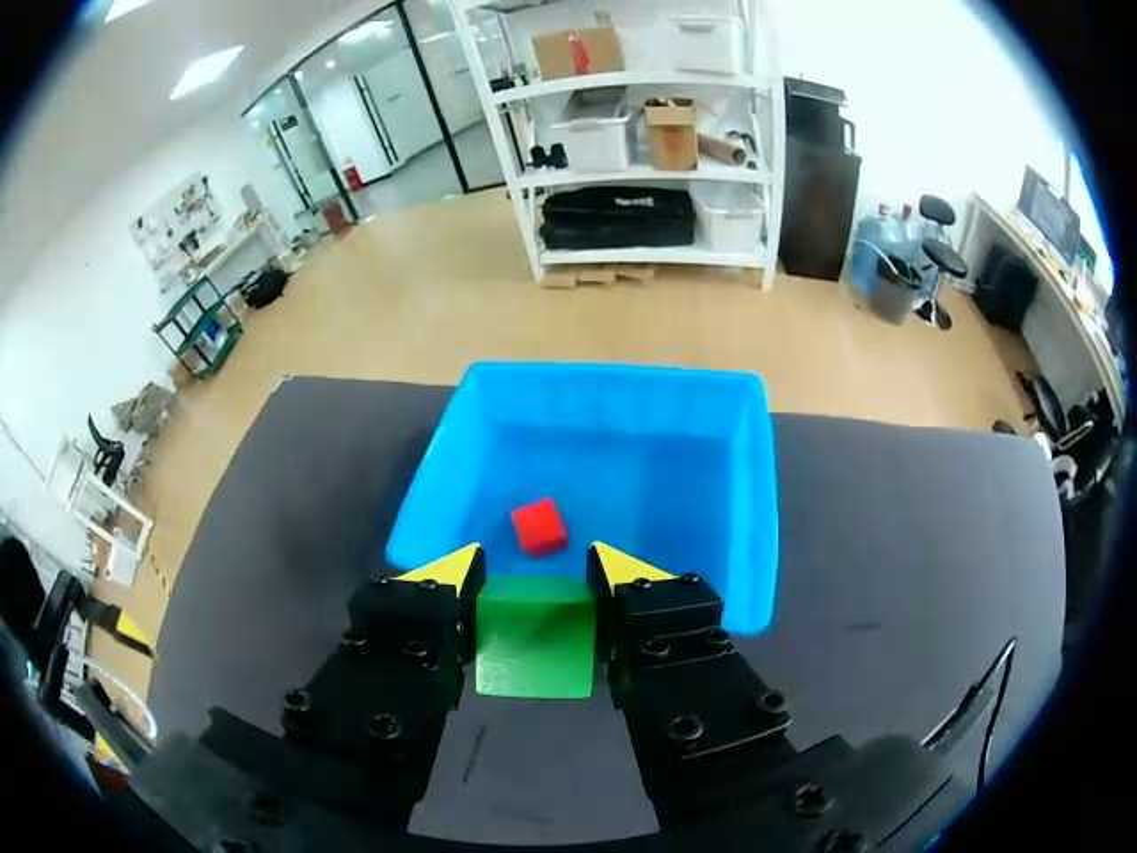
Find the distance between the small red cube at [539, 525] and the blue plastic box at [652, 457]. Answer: 108 mm.
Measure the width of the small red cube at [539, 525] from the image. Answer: 31 mm.
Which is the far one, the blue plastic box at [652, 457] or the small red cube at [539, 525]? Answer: The blue plastic box.
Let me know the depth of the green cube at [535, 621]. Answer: 94 mm.
